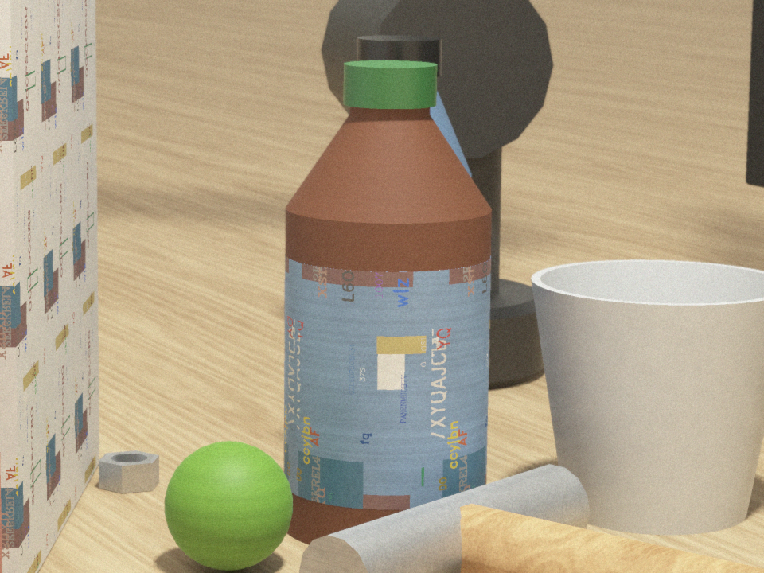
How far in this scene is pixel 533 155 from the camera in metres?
1.810

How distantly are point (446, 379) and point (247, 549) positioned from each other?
0.278ft

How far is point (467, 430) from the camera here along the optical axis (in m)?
0.743

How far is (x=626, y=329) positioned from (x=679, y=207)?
0.801 meters

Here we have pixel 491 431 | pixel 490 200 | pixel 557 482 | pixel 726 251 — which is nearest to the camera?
pixel 557 482

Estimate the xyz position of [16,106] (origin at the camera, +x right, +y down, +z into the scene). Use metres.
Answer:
(-0.104, -0.052, 0.662)

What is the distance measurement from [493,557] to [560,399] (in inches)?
4.04

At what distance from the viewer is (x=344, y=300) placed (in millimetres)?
726

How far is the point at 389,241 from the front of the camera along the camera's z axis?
2.360 feet

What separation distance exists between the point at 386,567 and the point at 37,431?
0.397 ft

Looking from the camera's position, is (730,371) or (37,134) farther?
(730,371)

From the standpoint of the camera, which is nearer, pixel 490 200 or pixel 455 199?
pixel 455 199

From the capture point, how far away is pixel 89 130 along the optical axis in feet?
2.649

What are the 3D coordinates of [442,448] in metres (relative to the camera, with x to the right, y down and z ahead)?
(0.019, 0.051, 0.736)

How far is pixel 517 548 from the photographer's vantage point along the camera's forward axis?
677 millimetres

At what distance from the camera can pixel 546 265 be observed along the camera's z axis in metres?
1.295

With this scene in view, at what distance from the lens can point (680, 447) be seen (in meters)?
0.753
